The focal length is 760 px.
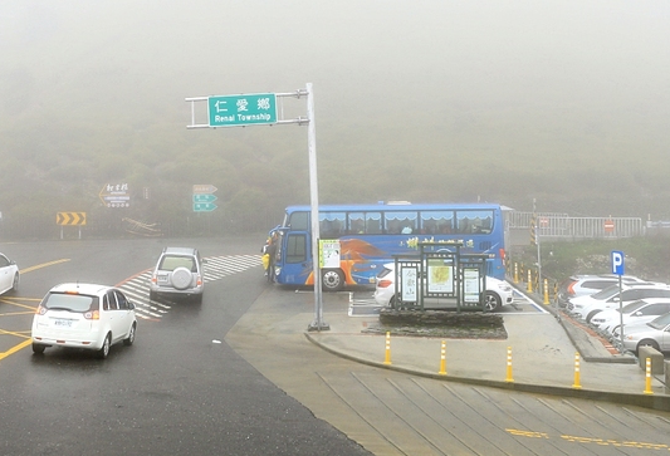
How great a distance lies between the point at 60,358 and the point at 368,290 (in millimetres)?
17738

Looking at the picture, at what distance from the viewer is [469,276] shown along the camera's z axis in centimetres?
2672

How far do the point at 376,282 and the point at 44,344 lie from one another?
46.8 feet

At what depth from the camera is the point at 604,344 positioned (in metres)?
25.0

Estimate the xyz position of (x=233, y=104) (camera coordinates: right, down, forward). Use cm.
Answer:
(-335, -402, 2427)

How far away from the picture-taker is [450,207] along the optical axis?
110 feet

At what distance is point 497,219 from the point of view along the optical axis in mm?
33950

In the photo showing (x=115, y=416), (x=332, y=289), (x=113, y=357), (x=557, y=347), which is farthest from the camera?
(x=332, y=289)

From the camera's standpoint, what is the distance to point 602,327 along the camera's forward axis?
1137 inches

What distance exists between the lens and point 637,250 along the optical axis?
183 ft

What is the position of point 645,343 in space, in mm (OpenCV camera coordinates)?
(8118, 2955, 21139)

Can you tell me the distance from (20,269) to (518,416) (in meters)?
28.1

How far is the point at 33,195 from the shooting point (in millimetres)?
76164

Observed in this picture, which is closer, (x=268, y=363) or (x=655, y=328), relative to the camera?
(x=268, y=363)

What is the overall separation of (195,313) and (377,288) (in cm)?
669

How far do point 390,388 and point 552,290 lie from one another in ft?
88.4

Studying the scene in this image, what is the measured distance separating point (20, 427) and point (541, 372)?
12.0 metres

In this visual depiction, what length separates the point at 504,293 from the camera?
93.3ft

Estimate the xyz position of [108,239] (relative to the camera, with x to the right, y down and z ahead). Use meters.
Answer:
(-17.20, 0.82, 56.89)

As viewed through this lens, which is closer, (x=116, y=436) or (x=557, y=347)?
(x=116, y=436)

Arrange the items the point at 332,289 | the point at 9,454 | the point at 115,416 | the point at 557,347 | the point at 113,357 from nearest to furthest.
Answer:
the point at 9,454
the point at 115,416
the point at 113,357
the point at 557,347
the point at 332,289

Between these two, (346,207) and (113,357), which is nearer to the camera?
(113,357)

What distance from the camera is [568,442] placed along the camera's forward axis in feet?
46.3
